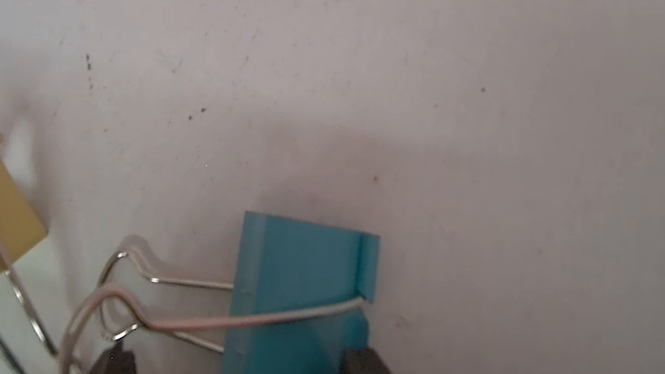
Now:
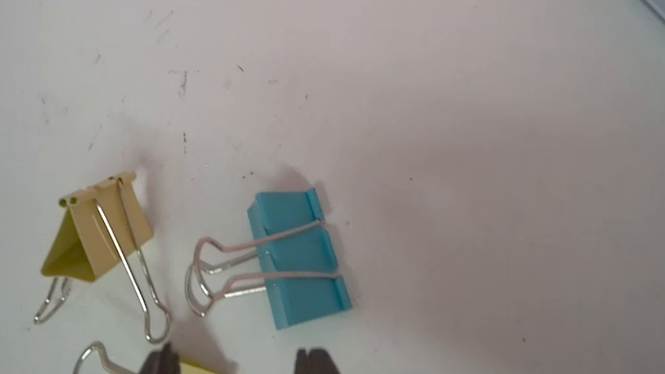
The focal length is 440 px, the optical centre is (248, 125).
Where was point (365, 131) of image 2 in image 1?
[393, 17]
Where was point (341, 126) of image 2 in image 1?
[350, 13]
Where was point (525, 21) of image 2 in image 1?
out of view
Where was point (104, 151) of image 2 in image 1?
out of view
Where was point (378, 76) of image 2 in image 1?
out of view
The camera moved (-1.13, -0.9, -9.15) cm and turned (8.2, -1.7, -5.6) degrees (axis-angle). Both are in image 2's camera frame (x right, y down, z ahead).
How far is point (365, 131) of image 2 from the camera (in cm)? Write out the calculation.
Same point in image 1: (393, 17)
Lens distortion: small, but non-square pixels can throw off triangulation
Depth ≈ 21.6 cm
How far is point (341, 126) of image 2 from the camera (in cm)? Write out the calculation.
Same point in image 1: (350, 13)
Lens distortion: small, but non-square pixels can throw off triangulation
Depth ≈ 21.9 cm
